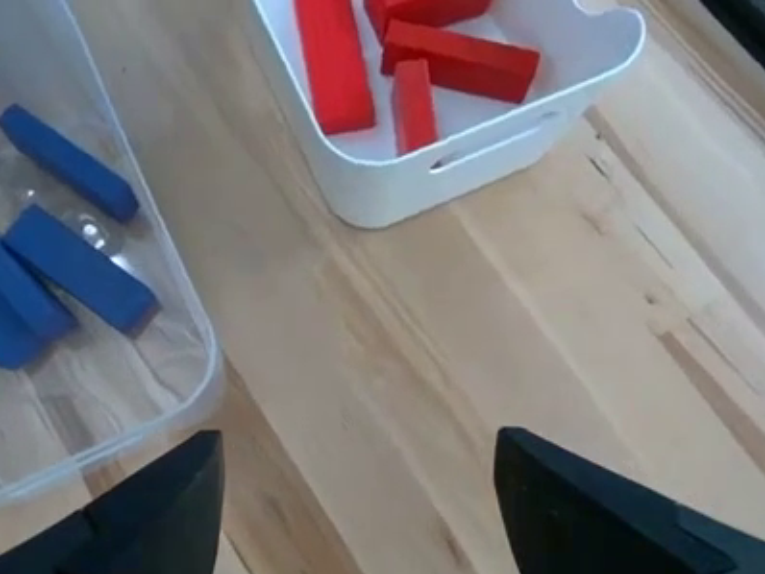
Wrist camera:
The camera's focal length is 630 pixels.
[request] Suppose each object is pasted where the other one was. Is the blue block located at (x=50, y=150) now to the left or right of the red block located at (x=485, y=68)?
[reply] right
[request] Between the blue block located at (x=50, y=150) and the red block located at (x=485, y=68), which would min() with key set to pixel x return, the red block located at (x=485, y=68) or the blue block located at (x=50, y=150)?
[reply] the blue block
